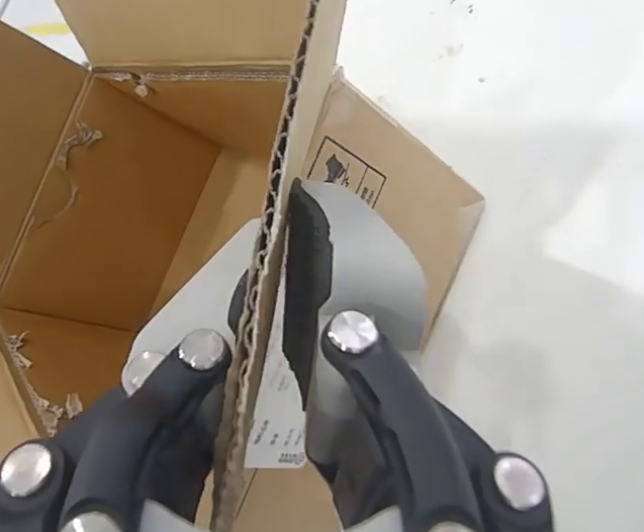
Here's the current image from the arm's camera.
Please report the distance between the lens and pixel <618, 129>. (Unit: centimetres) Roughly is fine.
27 centimetres
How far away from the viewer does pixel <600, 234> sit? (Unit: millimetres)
267 millimetres
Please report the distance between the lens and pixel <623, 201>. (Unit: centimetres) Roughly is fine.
26 centimetres
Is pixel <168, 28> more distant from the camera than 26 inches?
No
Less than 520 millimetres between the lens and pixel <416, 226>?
Yes
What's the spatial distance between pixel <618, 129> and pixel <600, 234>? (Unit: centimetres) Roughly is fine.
6 centimetres
